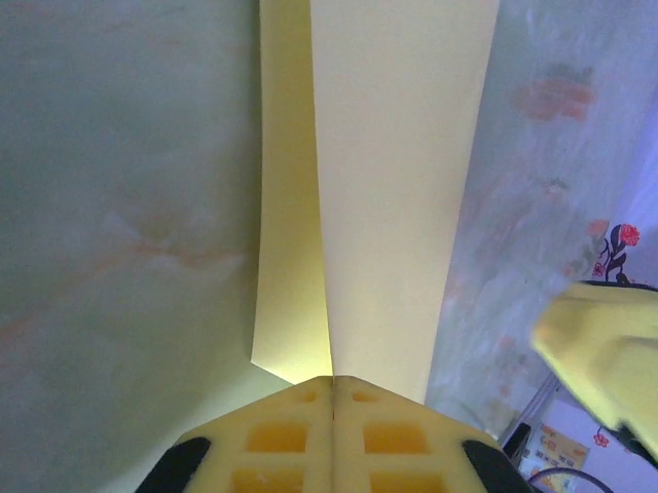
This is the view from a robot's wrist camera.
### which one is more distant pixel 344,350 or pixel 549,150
Pixel 549,150

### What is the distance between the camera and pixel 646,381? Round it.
0.11 m

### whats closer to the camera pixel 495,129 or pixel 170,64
Pixel 170,64

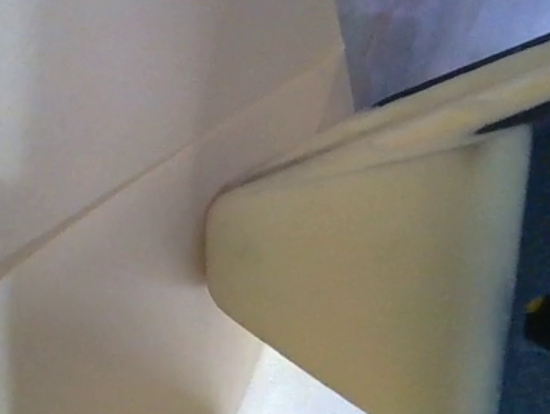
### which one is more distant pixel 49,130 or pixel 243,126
Pixel 243,126

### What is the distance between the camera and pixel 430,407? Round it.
0.06 m

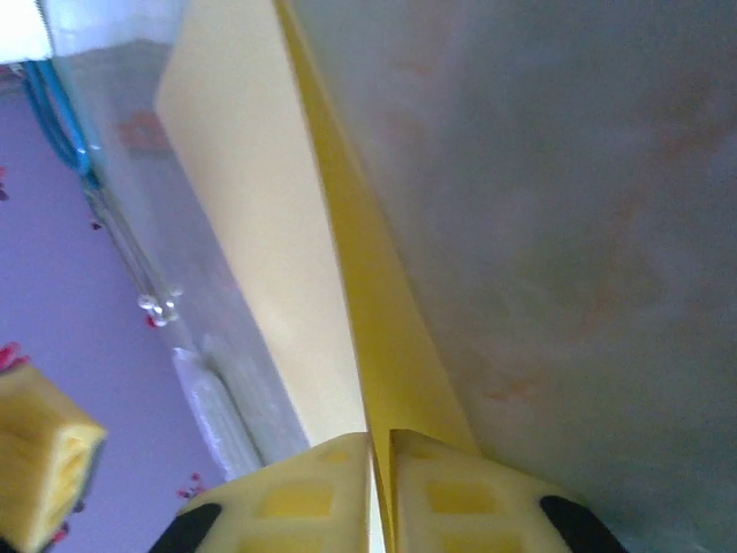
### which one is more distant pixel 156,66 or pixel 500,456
Pixel 156,66

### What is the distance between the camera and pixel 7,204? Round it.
0.63 m

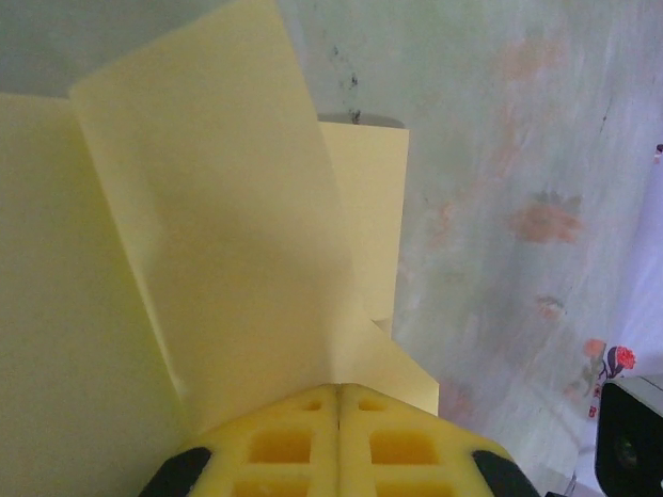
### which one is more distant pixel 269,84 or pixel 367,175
Pixel 367,175

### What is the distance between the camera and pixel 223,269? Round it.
0.06 m

